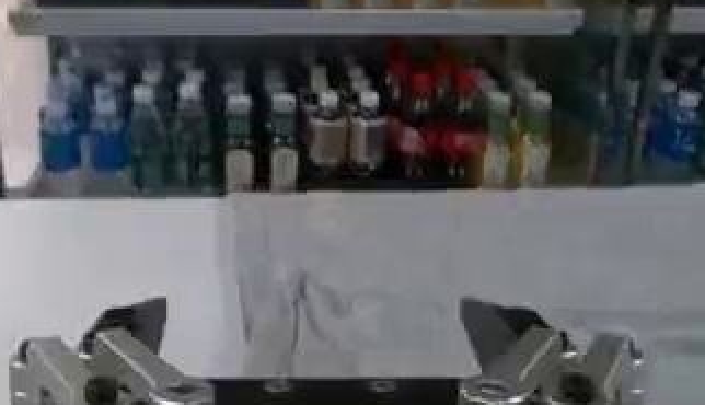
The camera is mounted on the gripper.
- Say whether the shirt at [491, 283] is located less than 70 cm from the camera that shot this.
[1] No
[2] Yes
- [2] Yes
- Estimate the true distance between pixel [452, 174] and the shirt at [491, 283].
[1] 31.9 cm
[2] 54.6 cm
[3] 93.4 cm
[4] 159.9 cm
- [3] 93.4 cm
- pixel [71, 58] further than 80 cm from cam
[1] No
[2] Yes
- [2] Yes
